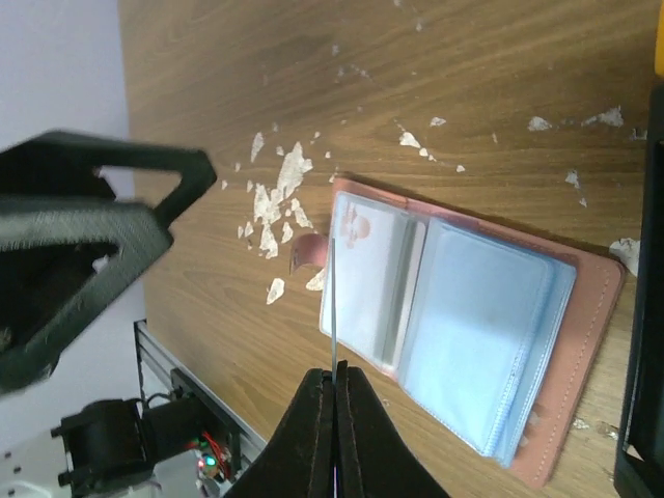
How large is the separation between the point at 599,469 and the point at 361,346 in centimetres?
12.7

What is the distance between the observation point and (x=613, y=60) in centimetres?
13.8

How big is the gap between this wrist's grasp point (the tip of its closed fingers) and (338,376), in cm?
1.2

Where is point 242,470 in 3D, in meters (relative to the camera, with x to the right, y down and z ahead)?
(-0.098, 0.236, 0.433)

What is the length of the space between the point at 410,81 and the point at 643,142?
0.356 ft

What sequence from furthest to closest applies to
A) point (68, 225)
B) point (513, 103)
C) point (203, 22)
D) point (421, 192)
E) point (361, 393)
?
point (203, 22) → point (421, 192) → point (513, 103) → point (68, 225) → point (361, 393)

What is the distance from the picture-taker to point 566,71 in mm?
149

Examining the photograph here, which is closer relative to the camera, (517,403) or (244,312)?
(517,403)

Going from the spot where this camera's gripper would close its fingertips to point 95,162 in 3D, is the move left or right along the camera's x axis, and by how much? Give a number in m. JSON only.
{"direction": "left", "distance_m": 0.100}

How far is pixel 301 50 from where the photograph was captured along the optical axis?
0.272 meters

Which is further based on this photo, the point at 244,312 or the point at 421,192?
the point at 244,312

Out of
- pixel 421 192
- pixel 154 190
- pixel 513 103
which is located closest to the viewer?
pixel 513 103

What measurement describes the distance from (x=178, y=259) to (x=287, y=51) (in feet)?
1.066

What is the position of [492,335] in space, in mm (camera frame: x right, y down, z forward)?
(68, 36, 173)

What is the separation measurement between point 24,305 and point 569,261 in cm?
19.4

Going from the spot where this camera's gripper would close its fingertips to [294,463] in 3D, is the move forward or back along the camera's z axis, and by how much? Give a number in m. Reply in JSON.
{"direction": "back", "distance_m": 0.040}

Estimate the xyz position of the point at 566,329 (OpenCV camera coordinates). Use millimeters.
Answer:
(88, 30, 152)

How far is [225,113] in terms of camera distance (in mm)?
370

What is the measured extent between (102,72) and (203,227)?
404mm

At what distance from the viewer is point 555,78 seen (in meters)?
0.153

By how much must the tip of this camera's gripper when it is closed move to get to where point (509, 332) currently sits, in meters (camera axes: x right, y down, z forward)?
(0.072, 0.001, 0.071)

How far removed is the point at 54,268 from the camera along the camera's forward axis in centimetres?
16.8

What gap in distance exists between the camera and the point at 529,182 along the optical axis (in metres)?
0.165

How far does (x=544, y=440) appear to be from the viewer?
0.546 feet

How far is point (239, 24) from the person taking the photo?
13.18 inches

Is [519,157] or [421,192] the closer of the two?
[519,157]

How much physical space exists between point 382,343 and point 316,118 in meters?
0.150
